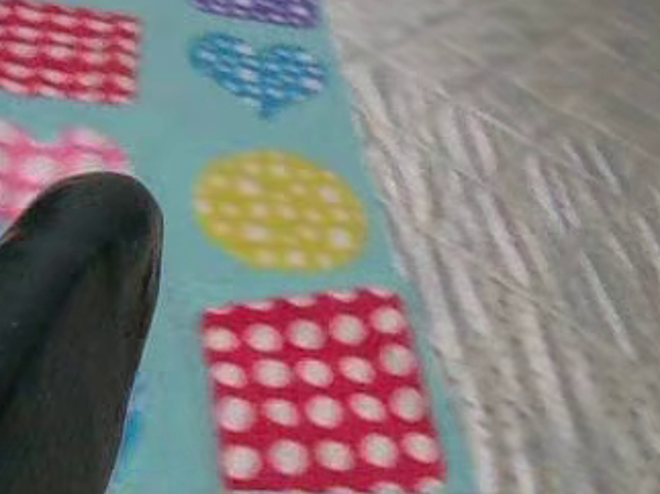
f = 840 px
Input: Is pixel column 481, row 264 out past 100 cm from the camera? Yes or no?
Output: no
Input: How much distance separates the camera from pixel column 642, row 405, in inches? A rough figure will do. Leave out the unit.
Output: 23
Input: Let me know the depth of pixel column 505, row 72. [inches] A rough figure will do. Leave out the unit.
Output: 35
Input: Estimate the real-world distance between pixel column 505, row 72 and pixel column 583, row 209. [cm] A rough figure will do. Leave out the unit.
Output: 22
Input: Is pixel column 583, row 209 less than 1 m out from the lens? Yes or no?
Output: yes
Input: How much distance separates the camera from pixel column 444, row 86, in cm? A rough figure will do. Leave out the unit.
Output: 83
